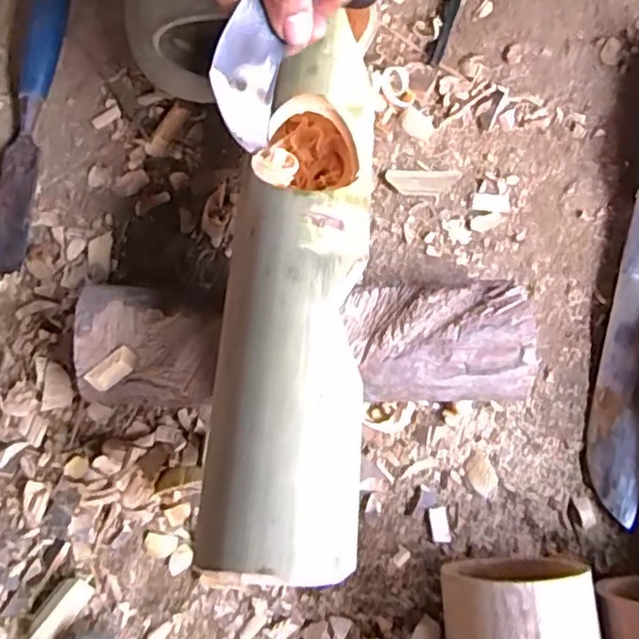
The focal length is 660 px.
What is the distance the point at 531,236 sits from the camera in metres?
0.461

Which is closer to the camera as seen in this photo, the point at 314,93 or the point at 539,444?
the point at 314,93

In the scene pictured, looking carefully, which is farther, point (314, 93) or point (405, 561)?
point (405, 561)

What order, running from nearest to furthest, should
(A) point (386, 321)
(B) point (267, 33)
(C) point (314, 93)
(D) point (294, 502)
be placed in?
(D) point (294, 502) → (B) point (267, 33) → (C) point (314, 93) → (A) point (386, 321)

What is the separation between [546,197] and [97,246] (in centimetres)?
31.8

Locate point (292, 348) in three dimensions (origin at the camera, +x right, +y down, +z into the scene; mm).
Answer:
(-12, 13, 315)

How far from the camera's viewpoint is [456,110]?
0.476 metres

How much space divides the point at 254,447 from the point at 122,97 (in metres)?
0.307

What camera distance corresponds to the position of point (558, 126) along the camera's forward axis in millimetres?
472

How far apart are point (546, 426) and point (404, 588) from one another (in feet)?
0.441

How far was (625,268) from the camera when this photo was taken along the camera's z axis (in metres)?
0.441

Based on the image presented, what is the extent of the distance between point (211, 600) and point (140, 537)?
2.26 inches

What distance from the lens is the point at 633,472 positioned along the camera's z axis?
43.1 cm

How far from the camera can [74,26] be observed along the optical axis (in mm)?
490

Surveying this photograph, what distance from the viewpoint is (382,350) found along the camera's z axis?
39.2 centimetres

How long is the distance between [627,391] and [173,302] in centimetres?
29.5

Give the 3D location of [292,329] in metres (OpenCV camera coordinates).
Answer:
(-0.013, 0.004, 0.318)

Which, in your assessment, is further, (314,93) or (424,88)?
(424,88)

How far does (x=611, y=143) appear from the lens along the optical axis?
0.467 metres

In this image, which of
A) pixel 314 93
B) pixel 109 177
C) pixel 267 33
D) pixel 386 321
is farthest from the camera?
pixel 109 177

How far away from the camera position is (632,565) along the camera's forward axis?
16.85 inches

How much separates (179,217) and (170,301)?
8.7 cm

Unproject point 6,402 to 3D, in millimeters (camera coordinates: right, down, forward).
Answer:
(-202, 51, 444)
